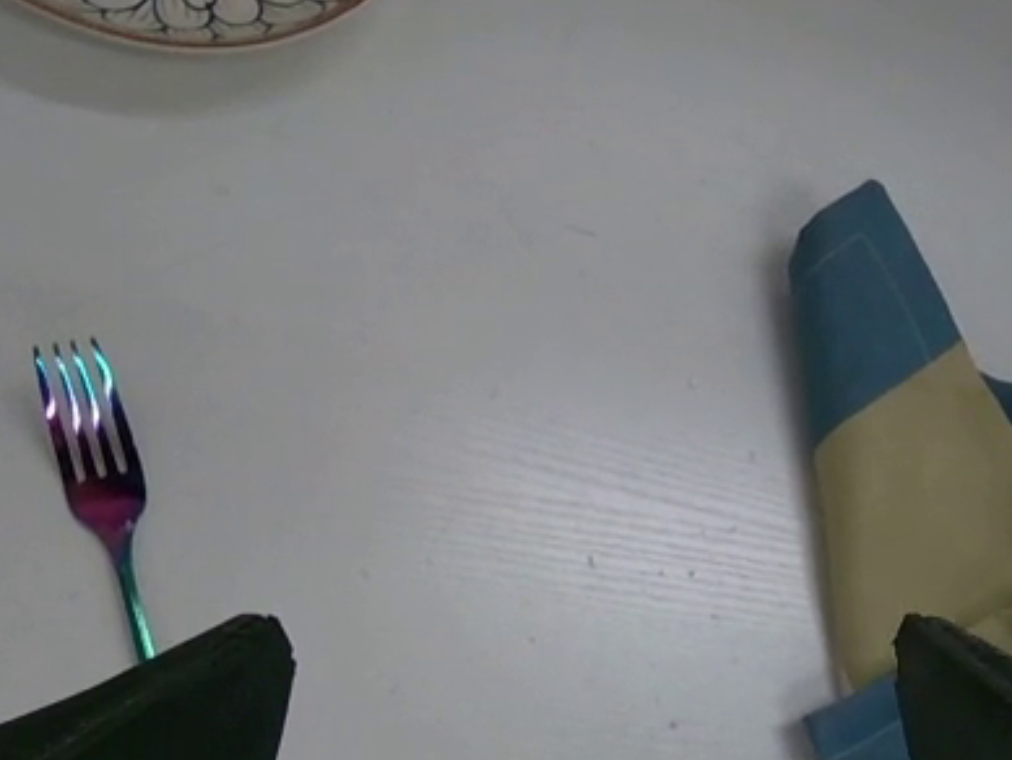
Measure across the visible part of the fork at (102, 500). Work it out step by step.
Real size ≈ 2.6 cm
Opposite edges: (71, 509), (146, 488)
Apparent size = √((146 - 71)² + (509 - 488)²) = 78 px
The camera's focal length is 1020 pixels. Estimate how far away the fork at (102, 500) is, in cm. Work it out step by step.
Depth = focal length · real size / apparent size = 1020 · 2.6 / 78 = 34.0 cm
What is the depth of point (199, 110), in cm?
40.3
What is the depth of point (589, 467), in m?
0.42
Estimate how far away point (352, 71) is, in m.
0.43
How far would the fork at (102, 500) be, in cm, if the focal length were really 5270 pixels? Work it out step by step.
Depth = focal length · real size / apparent size = 5270 · 2.6 / 78 = 175.7 cm
